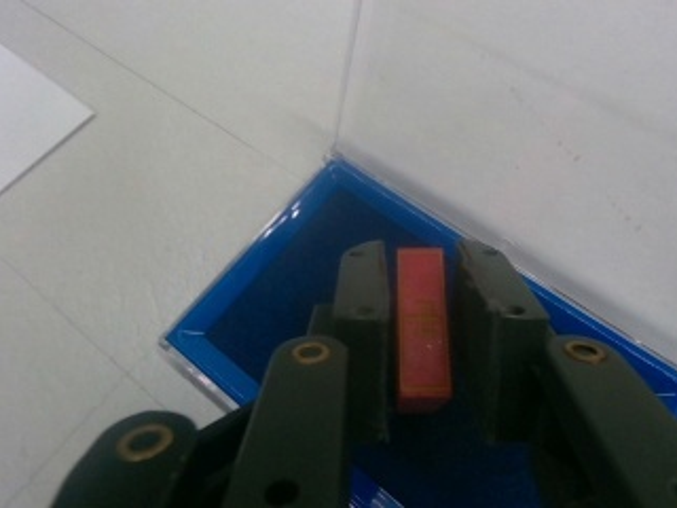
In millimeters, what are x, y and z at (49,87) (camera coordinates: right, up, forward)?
(-128, 74, 215)

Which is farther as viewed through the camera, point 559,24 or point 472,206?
point 559,24

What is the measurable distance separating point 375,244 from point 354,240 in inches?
1.60

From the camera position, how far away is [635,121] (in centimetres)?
17.5

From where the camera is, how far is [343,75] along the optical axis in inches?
7.91

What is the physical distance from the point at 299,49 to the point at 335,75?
2.3 cm

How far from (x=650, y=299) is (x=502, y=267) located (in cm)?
9.5

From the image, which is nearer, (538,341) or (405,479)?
(538,341)

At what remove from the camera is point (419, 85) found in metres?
0.19

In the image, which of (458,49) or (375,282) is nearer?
(375,282)

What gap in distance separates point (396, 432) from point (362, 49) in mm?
162

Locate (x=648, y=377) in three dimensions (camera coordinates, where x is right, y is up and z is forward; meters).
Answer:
(0.087, -0.035, 0.121)

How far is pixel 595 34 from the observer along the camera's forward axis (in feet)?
0.64

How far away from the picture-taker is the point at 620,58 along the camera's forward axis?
0.19 metres

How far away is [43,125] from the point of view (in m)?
0.21

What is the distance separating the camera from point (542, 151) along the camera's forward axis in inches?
6.87

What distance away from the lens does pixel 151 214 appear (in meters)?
0.18
